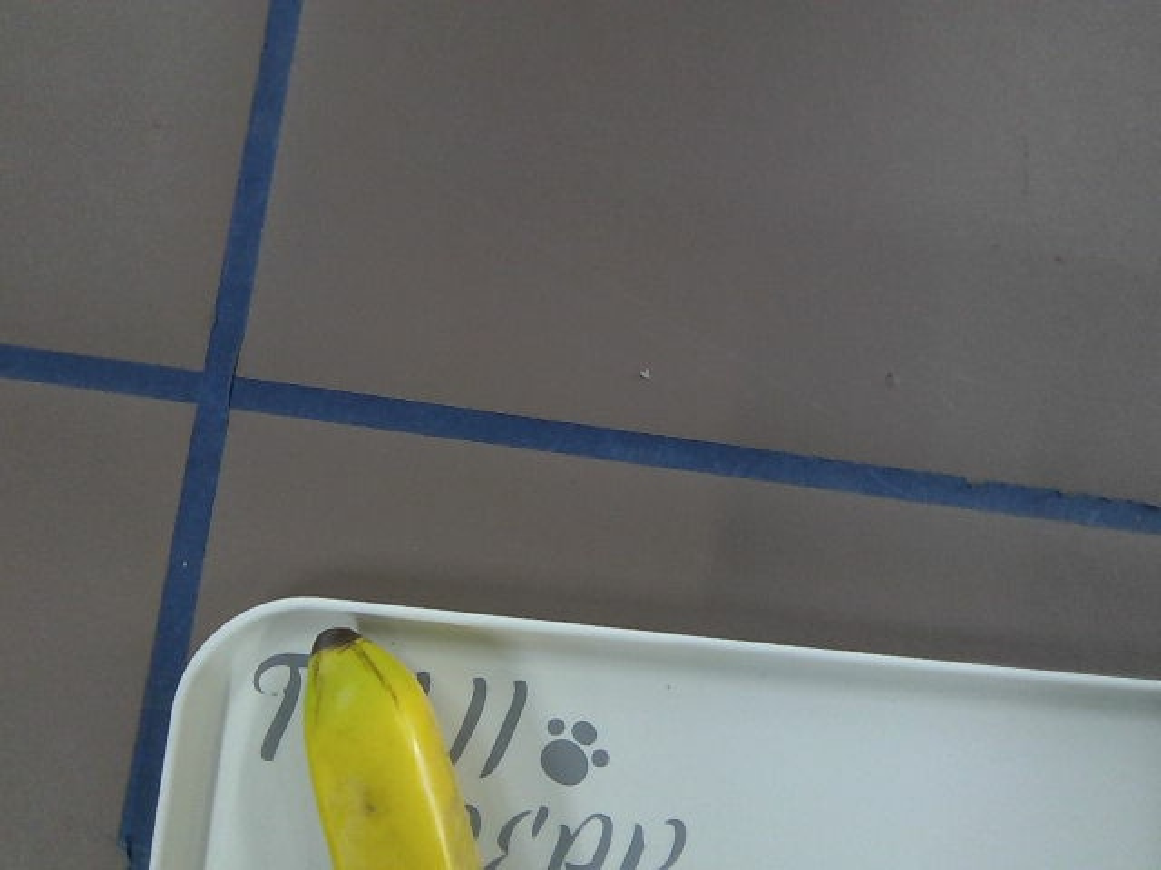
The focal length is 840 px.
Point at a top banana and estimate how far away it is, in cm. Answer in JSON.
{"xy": [392, 814], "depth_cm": 20.9}
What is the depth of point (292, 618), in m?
0.240
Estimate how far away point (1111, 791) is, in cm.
25.9
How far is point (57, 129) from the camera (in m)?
0.256
